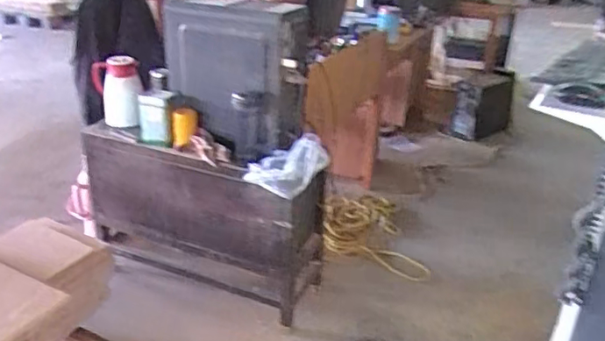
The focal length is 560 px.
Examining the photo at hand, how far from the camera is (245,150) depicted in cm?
179.7

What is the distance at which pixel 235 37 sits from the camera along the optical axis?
1693 millimetres

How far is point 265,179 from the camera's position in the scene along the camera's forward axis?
169.4 centimetres

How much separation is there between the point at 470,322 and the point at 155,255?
3.933ft

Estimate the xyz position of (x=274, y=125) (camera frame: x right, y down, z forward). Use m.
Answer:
(-0.087, -0.141, 1.758)

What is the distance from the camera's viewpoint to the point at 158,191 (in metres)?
1.91

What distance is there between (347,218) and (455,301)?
635 mm

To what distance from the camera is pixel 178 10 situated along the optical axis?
1.81 m

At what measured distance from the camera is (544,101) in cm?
113.5

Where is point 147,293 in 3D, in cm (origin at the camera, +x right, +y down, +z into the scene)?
(-60.4, 47.8, 217.4)

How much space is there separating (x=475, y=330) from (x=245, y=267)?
0.83m

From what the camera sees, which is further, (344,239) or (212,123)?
(344,239)

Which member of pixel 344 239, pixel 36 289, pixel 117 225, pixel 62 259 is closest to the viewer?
pixel 36 289

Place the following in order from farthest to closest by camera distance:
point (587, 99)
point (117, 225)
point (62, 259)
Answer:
point (117, 225)
point (62, 259)
point (587, 99)

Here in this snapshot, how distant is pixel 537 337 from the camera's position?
194.6cm

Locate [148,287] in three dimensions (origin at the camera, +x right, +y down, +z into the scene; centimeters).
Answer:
(-60.5, 45.8, 219.0)

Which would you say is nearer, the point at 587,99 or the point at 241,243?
the point at 587,99

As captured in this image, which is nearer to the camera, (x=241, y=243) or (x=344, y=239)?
(x=241, y=243)

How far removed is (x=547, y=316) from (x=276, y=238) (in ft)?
3.43

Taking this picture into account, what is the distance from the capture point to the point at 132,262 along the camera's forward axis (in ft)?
7.23

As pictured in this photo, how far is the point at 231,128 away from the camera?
1825 millimetres

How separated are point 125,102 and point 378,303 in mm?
1215

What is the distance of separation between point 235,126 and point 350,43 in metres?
1.08
